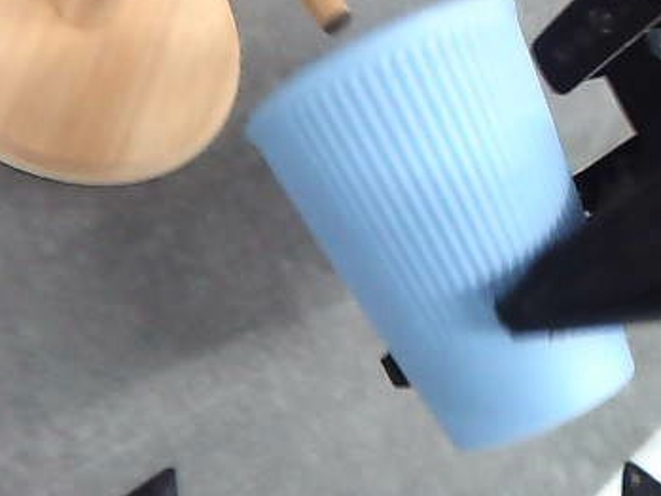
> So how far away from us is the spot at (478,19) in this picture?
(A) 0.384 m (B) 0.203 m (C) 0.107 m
(B) 0.203 m
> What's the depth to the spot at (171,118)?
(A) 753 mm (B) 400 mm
(B) 400 mm
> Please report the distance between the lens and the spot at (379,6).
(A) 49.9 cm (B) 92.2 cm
(A) 49.9 cm
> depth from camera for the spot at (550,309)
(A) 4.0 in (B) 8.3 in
(B) 8.3 in
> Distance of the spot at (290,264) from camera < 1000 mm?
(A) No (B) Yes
(B) Yes
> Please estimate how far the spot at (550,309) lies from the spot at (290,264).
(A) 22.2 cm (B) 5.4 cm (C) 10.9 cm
(A) 22.2 cm
